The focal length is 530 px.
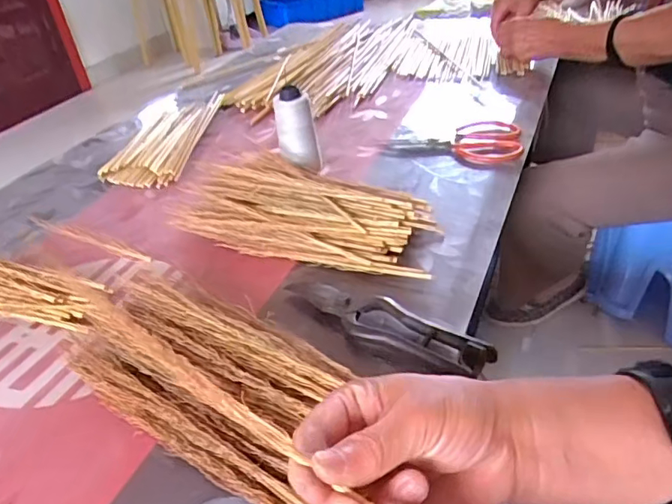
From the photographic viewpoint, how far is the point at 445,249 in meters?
0.531

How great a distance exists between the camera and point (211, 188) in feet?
1.931

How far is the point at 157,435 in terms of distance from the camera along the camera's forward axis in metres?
0.373

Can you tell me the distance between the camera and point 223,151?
774 mm

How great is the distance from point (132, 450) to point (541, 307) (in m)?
0.906

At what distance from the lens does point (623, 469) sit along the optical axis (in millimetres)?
265

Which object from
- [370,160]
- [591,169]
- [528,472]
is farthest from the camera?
[591,169]

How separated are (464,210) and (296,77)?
557mm

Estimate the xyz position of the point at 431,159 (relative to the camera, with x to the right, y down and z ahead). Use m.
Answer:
(0.123, -0.120, 0.688)

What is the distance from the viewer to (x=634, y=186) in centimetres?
82.6

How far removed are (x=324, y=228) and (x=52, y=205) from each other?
0.403 meters

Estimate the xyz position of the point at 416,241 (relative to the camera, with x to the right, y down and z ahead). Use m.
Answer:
(0.081, -0.011, 0.533)

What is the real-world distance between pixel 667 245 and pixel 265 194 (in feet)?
2.439

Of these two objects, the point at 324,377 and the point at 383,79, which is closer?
the point at 324,377

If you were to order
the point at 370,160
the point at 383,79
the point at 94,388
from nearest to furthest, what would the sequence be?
the point at 94,388, the point at 370,160, the point at 383,79

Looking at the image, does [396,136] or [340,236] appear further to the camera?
[396,136]

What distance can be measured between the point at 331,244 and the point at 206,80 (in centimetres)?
73.1

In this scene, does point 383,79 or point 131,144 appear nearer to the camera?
point 131,144

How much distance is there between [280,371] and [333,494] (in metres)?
0.182

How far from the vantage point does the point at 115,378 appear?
409 mm

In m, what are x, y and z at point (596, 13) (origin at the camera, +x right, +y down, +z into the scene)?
(1.127, -1.030, 2.305)

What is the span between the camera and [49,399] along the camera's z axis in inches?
16.54

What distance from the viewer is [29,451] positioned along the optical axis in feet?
1.261
